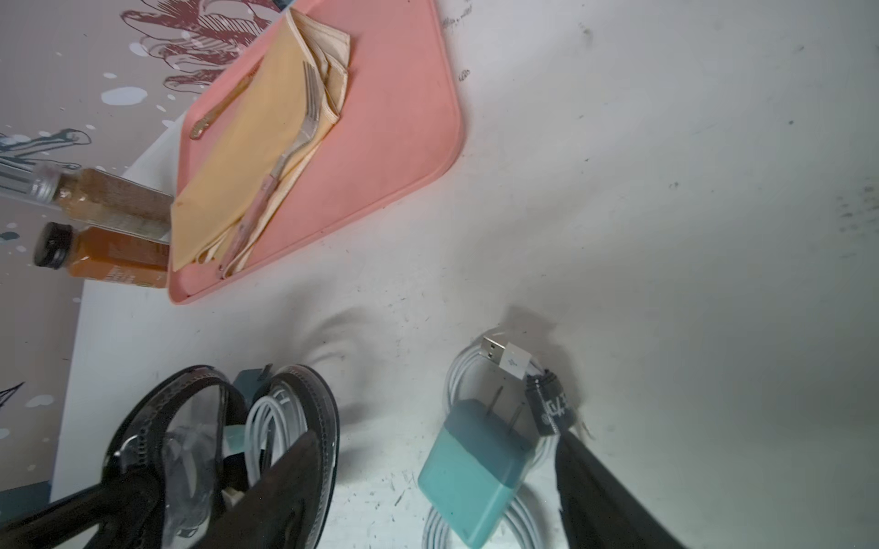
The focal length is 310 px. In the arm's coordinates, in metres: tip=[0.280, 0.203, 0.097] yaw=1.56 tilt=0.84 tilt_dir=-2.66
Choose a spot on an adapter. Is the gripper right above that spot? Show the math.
Adapter: at (475, 466)
Where the gripper would land: (513, 406)
Offset right in the image ≈ -0.009 m
Offset up in the image ≈ -0.021 m
Image right, in the arm's axes = (cos(yaw), sin(yaw)) = (cos(1.56), sin(1.56)) = (0.011, 1.000)
Image up, in the arm's axes = (-sin(yaw), cos(yaw)) = (-1.000, 0.011)
Move = offset right × image right + offset up × image up = -0.009 × (0.011, 1.000) + (-0.021) × (-1.000, 0.011) = (0.021, -0.009) m
Goal = tip + move = (0.280, 0.203) + (0.021, -0.009) = (0.301, 0.194) m
Distance to move = √(0.021² + (-0.009)²) = 0.023 m
Lined up (within 0.02 m)? 0.023 ≥ 0.02, so no
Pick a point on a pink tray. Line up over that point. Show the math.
Pink tray: at (428, 142)
Where the gripper would land: (513, 406)
Offset right in the image ≈ -0.051 m
Offset up in the image ≈ 0.168 m
Image right, in the arm's axes = (cos(yaw), sin(yaw)) = (cos(1.56), sin(1.56)) = (0.011, 1.000)
Image up, in the arm's axes = (-sin(yaw), cos(yaw)) = (-1.000, 0.011)
Move = offset right × image right + offset up × image up = -0.051 × (0.011, 1.000) + 0.168 × (-1.000, 0.011) = (-0.169, -0.049) m
Goal = tip + move = (0.280, 0.203) + (-0.169, -0.049) = (0.111, 0.154) m
Distance to move = √((-0.169)² + (-0.049)²) = 0.176 m
Lined up before the move (within 0.02 m)? 0.176 ≥ 0.02, so no
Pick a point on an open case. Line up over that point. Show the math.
Open case: at (309, 394)
Where the gripper would land: (513, 406)
Offset right in the image ≈ -0.098 m
Offset up in the image ≈ 0.006 m
Image right, in the arm's axes = (cos(yaw), sin(yaw)) = (cos(1.56), sin(1.56)) = (0.011, 1.000)
Image up, in the arm's axes = (-sin(yaw), cos(yaw)) = (-1.000, 0.011)
Move = offset right × image right + offset up × image up = -0.098 × (0.011, 1.000) + 0.006 × (-1.000, 0.011) = (-0.007, -0.098) m
Goal = tip + move = (0.280, 0.203) + (-0.007, -0.098) = (0.273, 0.105) m
Distance to move = √((-0.007)² + (-0.098)²) = 0.098 m
Lined up before the move (within 0.02 m)? 0.098 ≥ 0.02, so no
